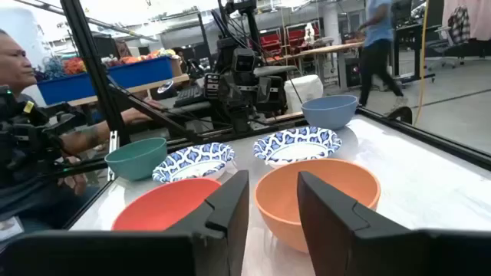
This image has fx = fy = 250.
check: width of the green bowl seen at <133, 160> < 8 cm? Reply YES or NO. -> NO.
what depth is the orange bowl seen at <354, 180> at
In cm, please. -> 33
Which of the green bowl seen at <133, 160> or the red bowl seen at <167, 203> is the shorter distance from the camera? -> red bowl
